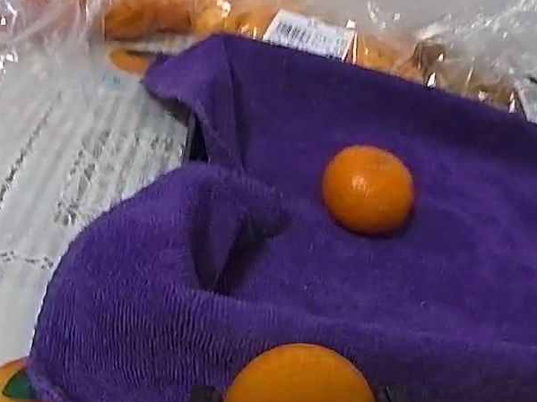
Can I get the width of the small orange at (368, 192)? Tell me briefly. 0.040 m or so.
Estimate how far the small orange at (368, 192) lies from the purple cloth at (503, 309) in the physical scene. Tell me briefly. Estimated: 0.079 m.
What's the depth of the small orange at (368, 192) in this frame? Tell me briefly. Approximately 0.225 m.
